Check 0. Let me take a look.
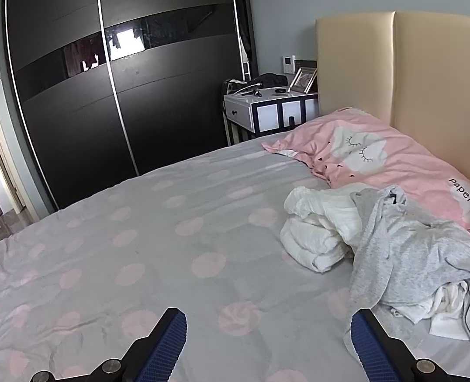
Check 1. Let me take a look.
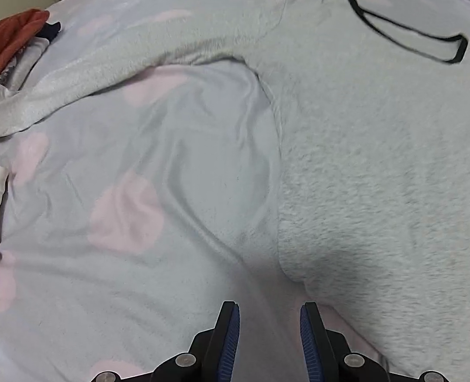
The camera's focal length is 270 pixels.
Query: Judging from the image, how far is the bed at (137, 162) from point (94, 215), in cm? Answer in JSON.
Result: {"answer_cm": 5.5}
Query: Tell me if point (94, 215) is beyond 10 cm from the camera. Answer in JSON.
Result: {"answer": true}
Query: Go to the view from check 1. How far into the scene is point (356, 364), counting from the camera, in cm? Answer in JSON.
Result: {"answer_cm": 6.2}
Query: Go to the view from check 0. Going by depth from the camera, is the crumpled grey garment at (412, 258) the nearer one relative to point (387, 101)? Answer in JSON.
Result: {"answer": true}
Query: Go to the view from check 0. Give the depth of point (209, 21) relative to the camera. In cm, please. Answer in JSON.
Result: {"answer_cm": 161.5}
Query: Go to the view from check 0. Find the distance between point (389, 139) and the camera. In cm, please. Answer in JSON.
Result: {"answer_cm": 72.3}
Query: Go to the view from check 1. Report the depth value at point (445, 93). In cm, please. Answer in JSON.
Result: {"answer_cm": 21.7}
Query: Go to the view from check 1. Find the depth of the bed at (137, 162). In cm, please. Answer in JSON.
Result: {"answer_cm": 20.7}
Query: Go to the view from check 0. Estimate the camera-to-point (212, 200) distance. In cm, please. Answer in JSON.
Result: {"answer_cm": 74.2}
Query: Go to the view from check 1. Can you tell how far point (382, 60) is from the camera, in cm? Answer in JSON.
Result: {"answer_cm": 24.2}
